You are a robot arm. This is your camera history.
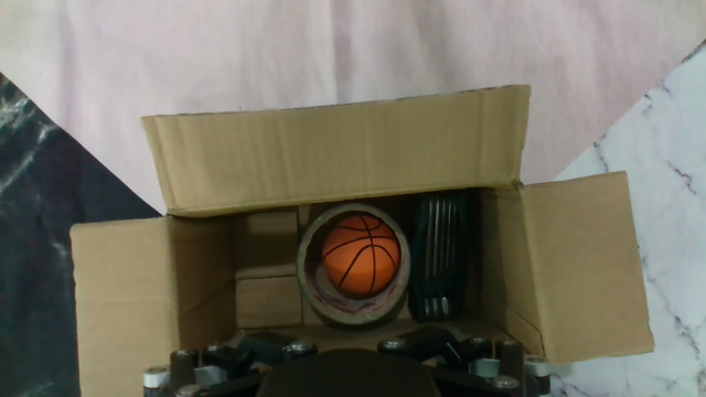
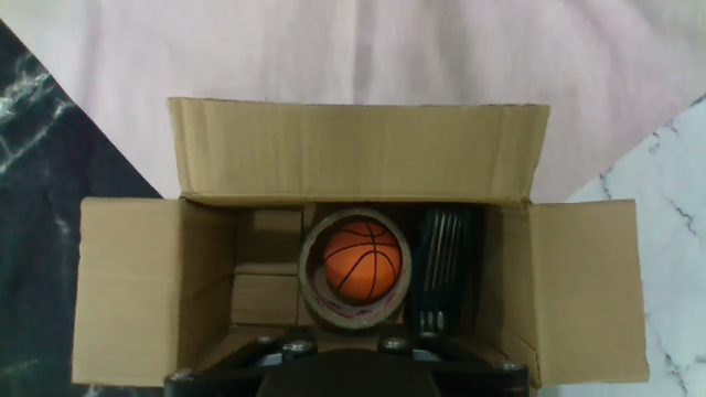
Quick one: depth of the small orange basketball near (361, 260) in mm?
The camera is 365 millimetres from the small orange basketball near (361, 260).
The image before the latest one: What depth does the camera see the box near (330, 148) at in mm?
Approximately 264 millimetres.
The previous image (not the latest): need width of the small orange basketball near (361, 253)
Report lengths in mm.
59 millimetres or so.
